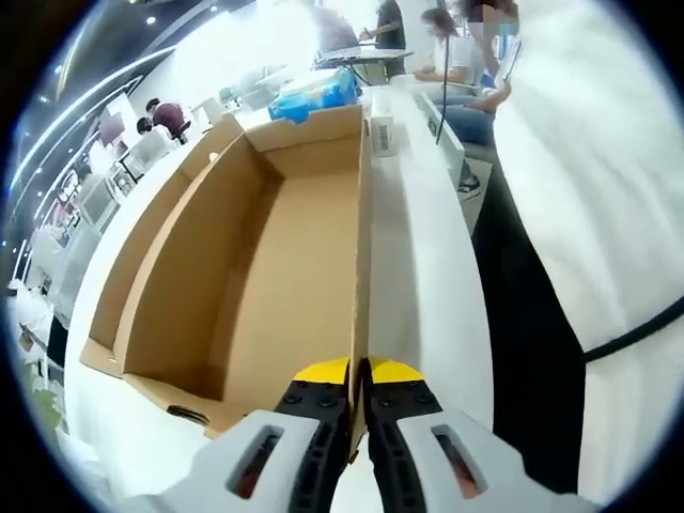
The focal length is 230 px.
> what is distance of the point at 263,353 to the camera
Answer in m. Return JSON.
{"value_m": 0.166}
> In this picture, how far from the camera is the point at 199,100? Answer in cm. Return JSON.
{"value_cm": 269.3}
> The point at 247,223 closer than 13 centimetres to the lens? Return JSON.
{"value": false}
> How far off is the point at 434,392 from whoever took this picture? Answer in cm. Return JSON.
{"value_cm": 13.5}
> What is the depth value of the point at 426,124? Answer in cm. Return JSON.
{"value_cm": 34.3}
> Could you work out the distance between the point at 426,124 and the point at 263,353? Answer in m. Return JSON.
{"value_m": 0.424}
